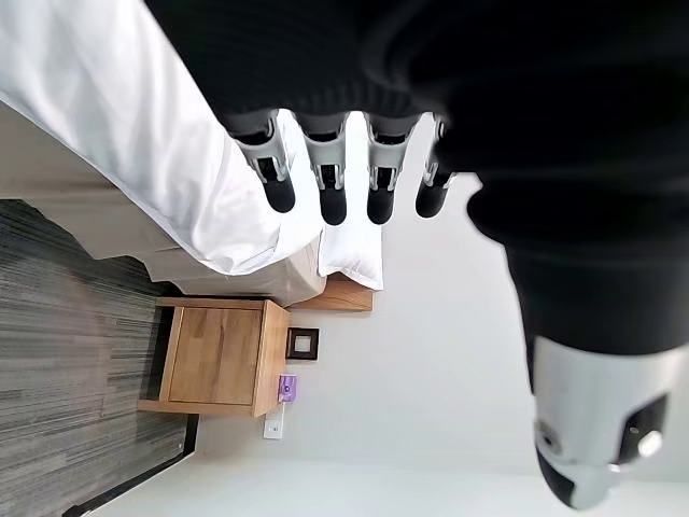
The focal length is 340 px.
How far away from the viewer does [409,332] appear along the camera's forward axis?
1.340m

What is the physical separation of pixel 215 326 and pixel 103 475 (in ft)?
1.626

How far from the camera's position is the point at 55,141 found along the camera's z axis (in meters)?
0.336

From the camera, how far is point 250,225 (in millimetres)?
503

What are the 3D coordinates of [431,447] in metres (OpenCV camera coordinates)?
(0.296, 0.635, 1.265)

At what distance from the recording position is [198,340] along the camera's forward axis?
109.4cm

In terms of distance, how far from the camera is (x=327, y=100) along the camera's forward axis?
0.075 m

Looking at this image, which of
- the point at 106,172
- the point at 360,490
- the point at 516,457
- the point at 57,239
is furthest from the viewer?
the point at 516,457

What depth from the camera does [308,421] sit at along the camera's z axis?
1.312 metres

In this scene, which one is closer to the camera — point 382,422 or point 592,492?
point 592,492

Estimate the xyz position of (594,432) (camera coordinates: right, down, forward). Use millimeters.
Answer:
(48, 31, 67)

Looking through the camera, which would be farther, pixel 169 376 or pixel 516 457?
pixel 516 457

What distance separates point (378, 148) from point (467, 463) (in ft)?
4.587

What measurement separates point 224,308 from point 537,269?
1.142m

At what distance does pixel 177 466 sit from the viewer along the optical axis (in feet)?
3.877

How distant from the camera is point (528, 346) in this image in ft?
0.247

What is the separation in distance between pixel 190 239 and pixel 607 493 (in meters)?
0.488

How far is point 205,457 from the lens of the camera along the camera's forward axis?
1293mm

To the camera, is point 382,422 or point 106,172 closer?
point 106,172

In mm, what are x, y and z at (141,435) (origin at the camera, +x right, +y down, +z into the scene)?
(-681, 511, 1095)

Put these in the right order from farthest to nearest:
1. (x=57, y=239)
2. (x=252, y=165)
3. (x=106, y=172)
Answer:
1. (x=57, y=239)
2. (x=106, y=172)
3. (x=252, y=165)

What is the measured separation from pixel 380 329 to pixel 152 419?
85.8 cm

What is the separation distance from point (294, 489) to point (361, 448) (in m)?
0.308
